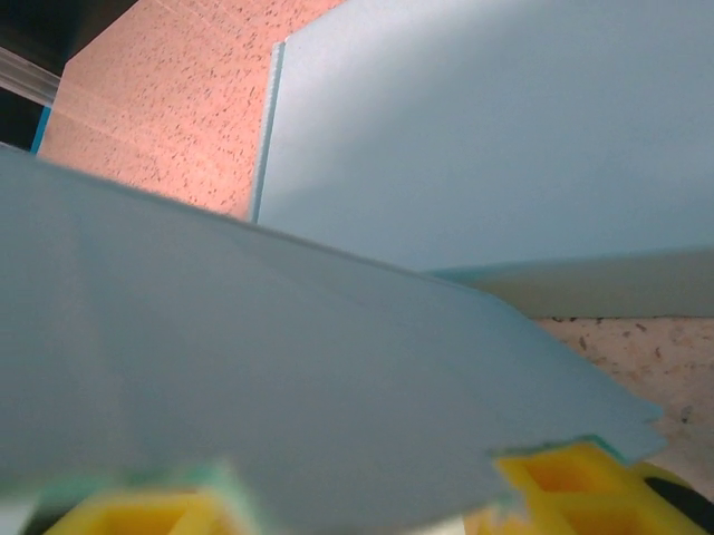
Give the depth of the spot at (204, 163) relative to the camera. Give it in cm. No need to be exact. about 27 centimetres
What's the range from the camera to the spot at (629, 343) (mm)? about 110 millimetres
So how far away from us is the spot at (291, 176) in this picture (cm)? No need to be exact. about 14 centimetres
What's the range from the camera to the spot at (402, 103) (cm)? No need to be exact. about 12 centimetres
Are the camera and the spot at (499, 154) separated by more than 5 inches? no
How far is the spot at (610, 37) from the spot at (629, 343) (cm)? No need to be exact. about 7 centimetres
